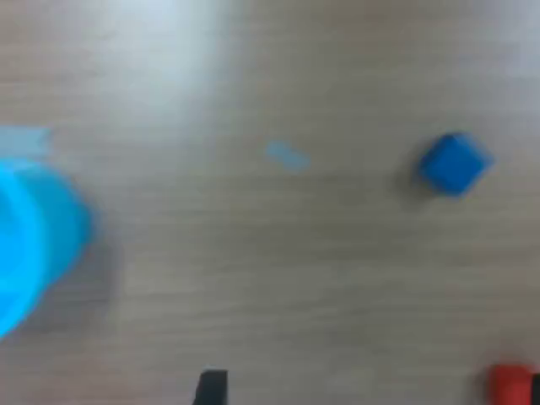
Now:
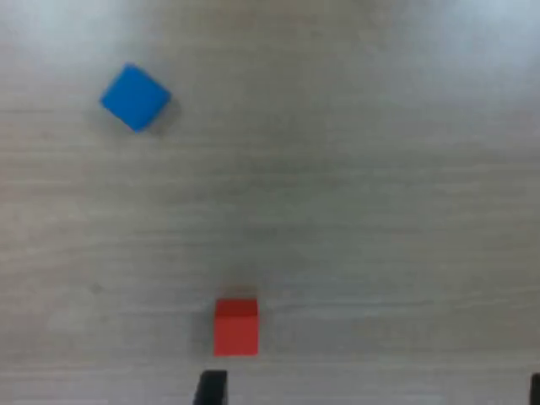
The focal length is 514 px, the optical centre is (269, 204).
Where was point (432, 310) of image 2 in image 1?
out of view
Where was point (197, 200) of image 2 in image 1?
[491, 264]
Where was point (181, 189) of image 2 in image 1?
[477, 252]
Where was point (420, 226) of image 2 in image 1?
out of view
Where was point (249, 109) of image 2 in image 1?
out of view
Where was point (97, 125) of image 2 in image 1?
[401, 188]
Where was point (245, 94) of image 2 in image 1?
out of view
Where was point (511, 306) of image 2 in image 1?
out of view
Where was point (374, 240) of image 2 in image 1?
out of view
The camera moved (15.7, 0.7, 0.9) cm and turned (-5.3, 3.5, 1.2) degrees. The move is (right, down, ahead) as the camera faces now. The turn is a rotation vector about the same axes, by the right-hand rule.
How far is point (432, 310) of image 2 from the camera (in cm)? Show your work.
In image 1: out of view, so can't triangulate
Depth ≈ 33.4 cm
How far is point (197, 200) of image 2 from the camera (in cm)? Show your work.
In image 1: (491, 264)
Lens distortion: small
With the camera's turn undone = (491, 264) rotated by (5.3, -3.5, -1.2) degrees = (454, 211)
Shift in x = 454 − 197 = 257 px
Pixels from centre = 454 − 269 = 185 px
Depth = (focal length × move right − pixels from centre × move ahead) / shift = (514 × 15.7 − 185 × 0.9) / 257 = (8069.8 − 166.5) / 257 = 7903.3 / 257 = 30.8 cm
